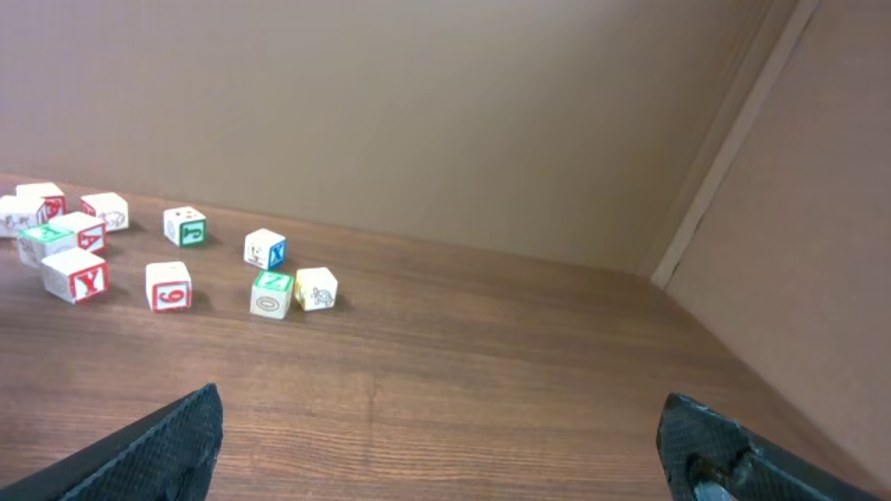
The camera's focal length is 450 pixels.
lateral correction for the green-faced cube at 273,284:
left: 152 millimetres
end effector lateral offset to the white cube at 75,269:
left: 292 millimetres
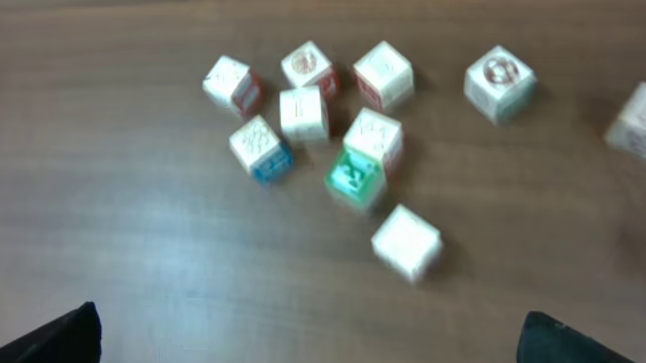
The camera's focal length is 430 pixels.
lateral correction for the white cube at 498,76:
right: 123 millimetres
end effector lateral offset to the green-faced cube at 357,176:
right: 30 millimetres
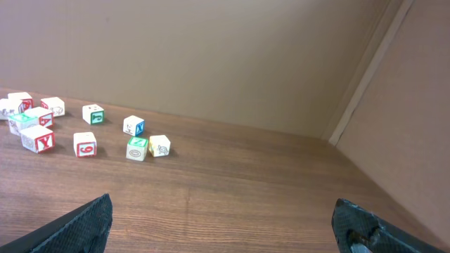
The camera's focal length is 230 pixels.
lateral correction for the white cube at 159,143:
left: 120 millimetres
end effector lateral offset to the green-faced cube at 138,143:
left: 152 millimetres
